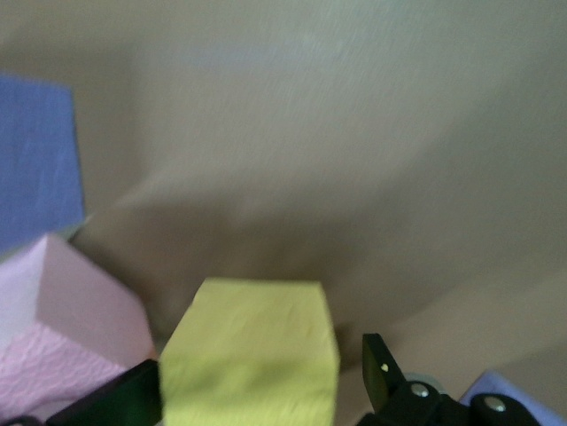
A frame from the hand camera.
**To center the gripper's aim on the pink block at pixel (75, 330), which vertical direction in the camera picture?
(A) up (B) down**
(A) up

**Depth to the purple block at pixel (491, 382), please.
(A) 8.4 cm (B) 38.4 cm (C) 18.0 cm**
(C) 18.0 cm

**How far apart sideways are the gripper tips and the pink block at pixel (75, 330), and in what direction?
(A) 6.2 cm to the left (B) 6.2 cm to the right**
(A) 6.2 cm to the left

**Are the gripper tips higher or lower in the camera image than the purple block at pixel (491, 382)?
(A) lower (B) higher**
(B) higher

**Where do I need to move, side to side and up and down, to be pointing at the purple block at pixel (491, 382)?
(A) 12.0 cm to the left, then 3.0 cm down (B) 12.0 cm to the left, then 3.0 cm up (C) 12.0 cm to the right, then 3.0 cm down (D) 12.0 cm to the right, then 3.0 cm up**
(C) 12.0 cm to the right, then 3.0 cm down

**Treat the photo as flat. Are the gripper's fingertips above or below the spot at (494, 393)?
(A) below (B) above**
(B) above

